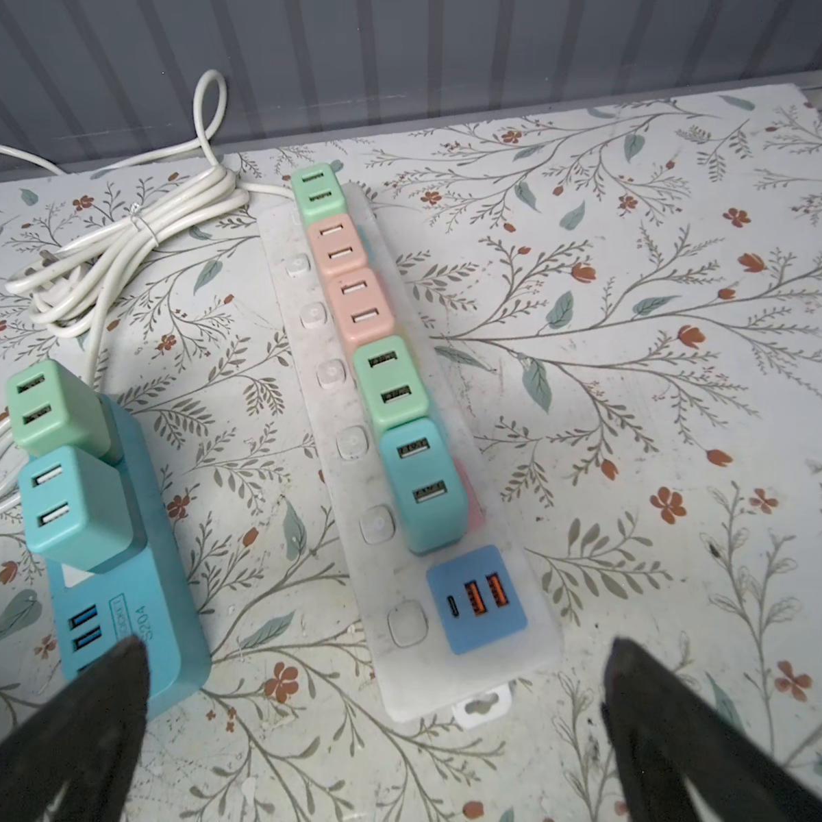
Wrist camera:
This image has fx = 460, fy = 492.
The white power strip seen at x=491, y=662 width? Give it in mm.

Roughly 78 mm.

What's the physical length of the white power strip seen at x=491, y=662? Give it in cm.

I make the white power strip seen at x=491, y=662 about 26.4 cm.

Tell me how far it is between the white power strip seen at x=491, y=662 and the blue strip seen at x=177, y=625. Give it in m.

Roughly 0.139 m in a straight line.

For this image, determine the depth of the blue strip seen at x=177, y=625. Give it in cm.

It's about 21.0 cm away.

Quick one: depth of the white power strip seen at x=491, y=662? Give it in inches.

Roughly 7.4 in from the viewpoint.

